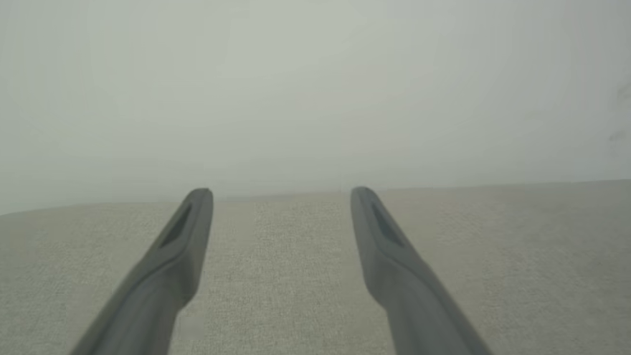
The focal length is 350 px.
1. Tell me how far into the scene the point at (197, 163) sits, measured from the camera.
The depth is 609 millimeters.
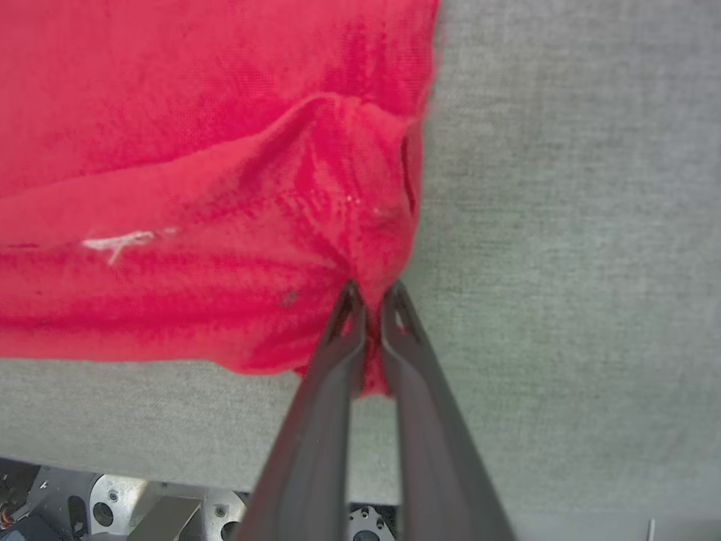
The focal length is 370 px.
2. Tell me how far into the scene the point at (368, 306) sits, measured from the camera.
The depth is 96 millimeters.
